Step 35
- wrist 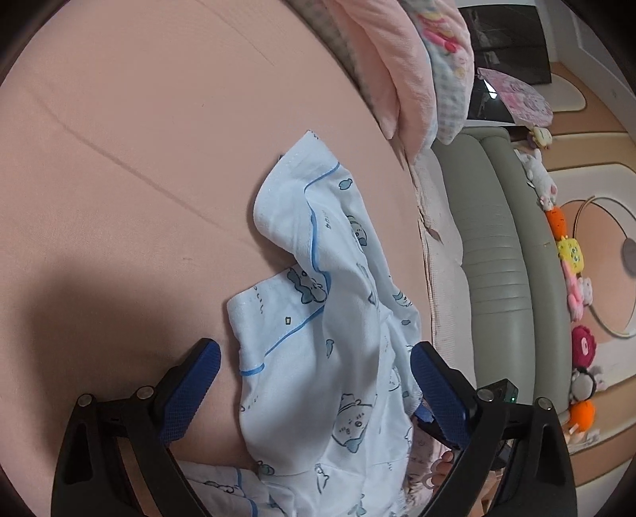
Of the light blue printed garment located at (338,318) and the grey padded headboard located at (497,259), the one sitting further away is the grey padded headboard.
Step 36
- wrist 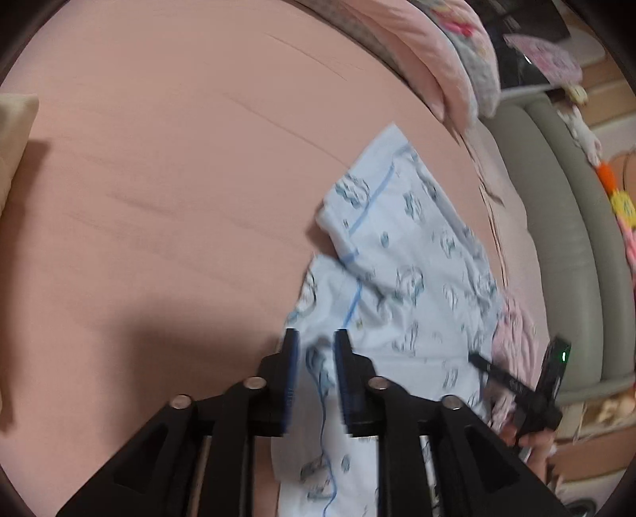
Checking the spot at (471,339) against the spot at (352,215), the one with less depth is the spot at (352,215).
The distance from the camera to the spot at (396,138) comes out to 27.7 centimeters.
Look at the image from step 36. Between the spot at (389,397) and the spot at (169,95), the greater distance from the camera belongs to the spot at (169,95).
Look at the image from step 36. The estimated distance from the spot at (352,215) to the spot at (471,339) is 26.6 centimeters.
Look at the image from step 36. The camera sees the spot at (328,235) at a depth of 20.6 centimeters.
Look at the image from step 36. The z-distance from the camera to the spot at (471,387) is 27.0 centimeters.
